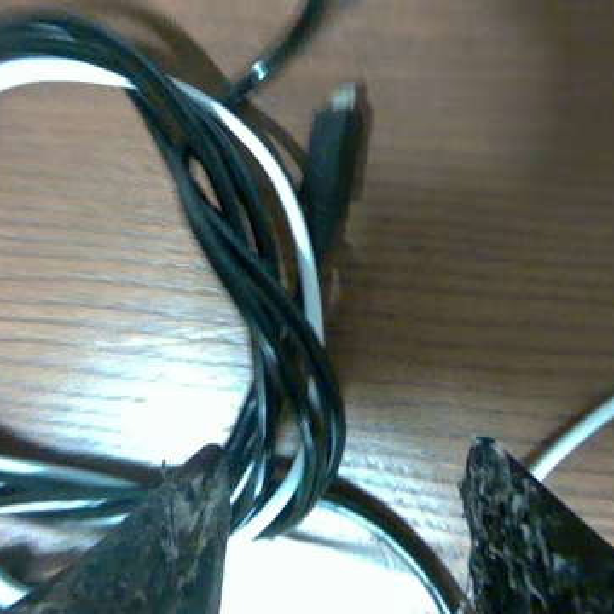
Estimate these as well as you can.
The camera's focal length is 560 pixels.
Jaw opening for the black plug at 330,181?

Something like 1.3 cm.

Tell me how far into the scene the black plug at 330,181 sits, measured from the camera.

About 12.9 cm from the camera.

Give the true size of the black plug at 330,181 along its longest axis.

4.2 cm, roughly.

